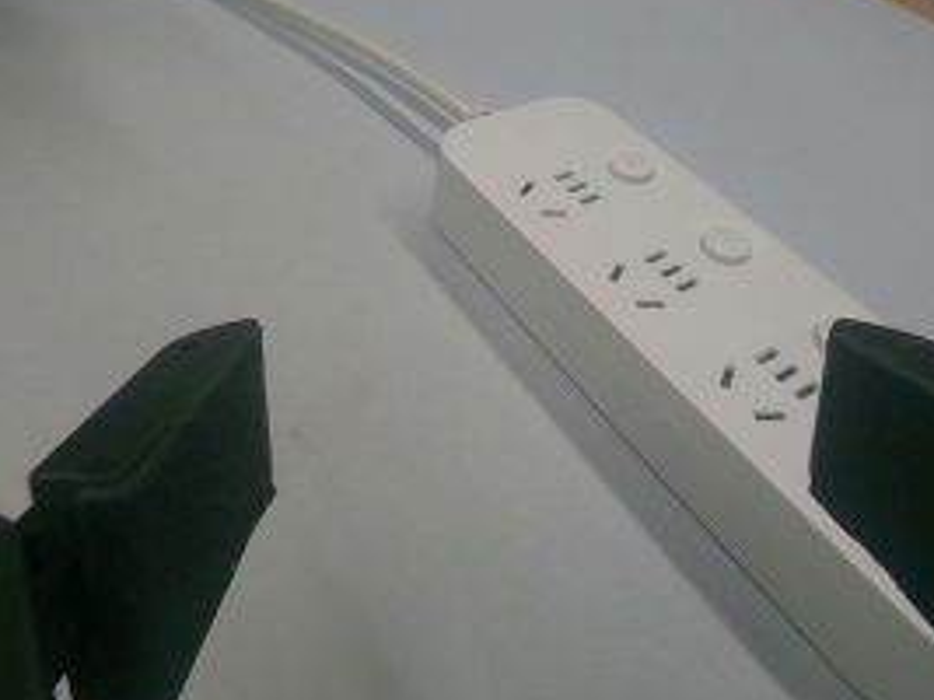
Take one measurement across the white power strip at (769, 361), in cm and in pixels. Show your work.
Actual size ≈ 7.1 cm
Edges: (653, 468), (841, 296)
Size in the image = √((841 - 653)² + (468 - 296)²) = 255 px
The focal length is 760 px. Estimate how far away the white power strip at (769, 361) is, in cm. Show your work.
Depth = focal length × actual size / size in the image = 760 × 7.1 / 255 = 21.2 cm
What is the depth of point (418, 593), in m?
0.175
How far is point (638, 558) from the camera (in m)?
0.185
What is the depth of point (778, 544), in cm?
17.0
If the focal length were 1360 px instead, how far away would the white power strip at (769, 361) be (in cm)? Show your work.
Depth = focal length × actual size / size in the image = 1360 × 7.1 / 255 = 37.9 cm
